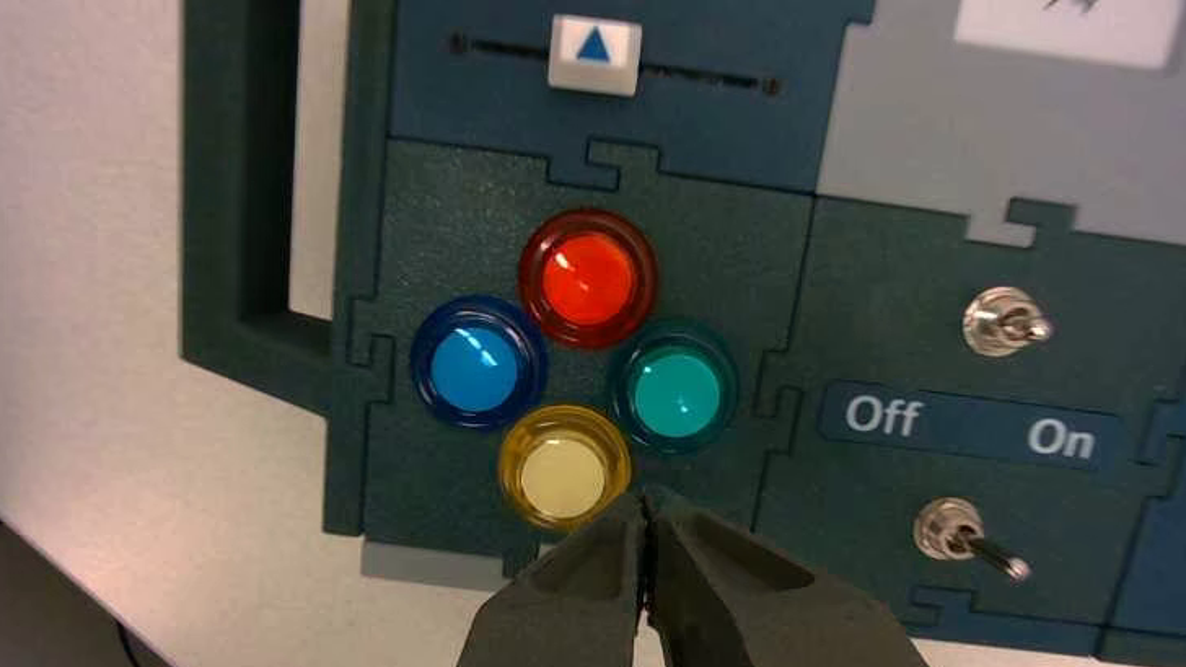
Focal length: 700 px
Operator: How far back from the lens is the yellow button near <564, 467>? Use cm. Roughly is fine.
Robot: Measured from the camera, the yellow button near <564, 467> is 16 cm away.
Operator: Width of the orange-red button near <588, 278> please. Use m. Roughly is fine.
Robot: The breadth of the orange-red button near <588, 278> is about 0.03 m.
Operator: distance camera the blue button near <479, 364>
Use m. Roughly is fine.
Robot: From the viewpoint of this photo, the blue button near <479, 364> is 0.16 m away.
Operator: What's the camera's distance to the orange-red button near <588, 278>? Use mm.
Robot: From the viewpoint of this photo, the orange-red button near <588, 278> is 154 mm away.
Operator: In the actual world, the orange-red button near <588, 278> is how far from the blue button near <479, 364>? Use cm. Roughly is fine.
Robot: The segment joining the orange-red button near <588, 278> and the blue button near <479, 364> has a length of 3 cm.
